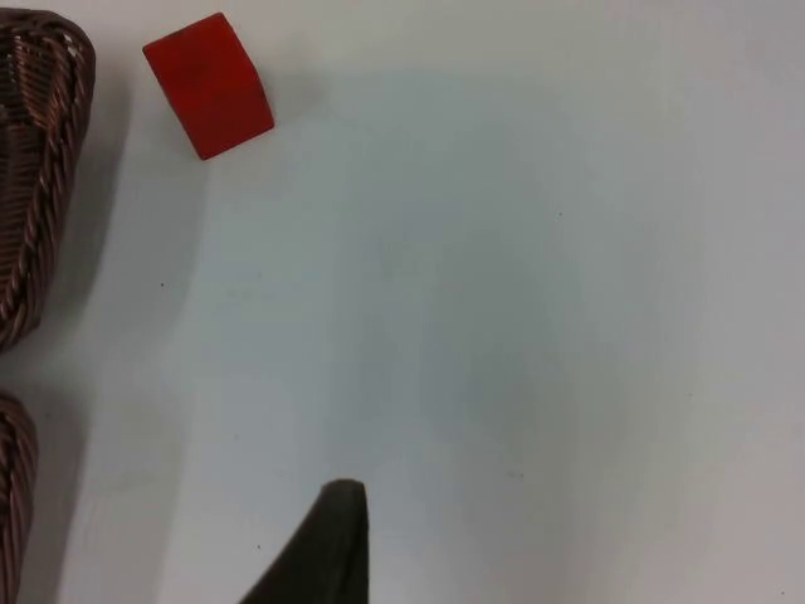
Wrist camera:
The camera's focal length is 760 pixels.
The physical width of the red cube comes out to two inches.
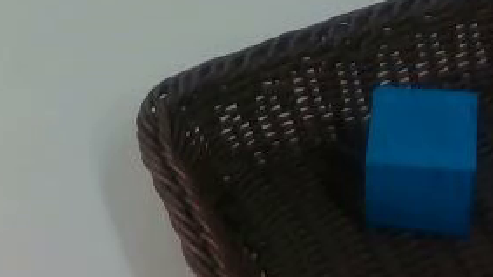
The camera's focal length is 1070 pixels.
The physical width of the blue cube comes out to two inches.
